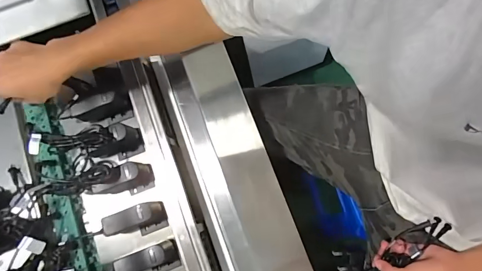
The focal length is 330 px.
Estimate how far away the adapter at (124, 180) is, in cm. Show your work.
Edge pixels: (87, 191), (154, 179)
Physical span ≈ 10.0 cm
Apparent span = √((154 − 87)² + (191 − 179)²) = 68 px
Depth = focal length × physical span ÷ apparent span = 330 × 10.0 ÷ 68 = 48.5 cm
